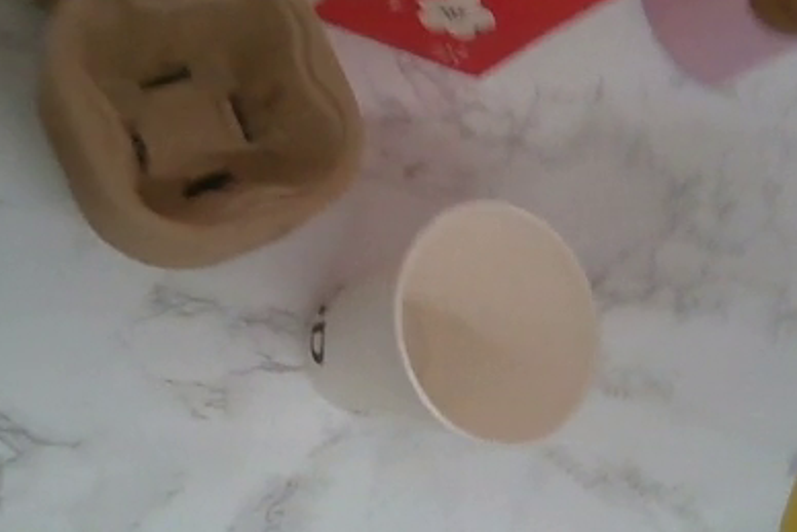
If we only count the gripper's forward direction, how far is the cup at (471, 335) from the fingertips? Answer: around 23 cm
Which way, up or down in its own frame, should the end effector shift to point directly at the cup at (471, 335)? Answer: down
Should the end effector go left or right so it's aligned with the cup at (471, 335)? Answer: right
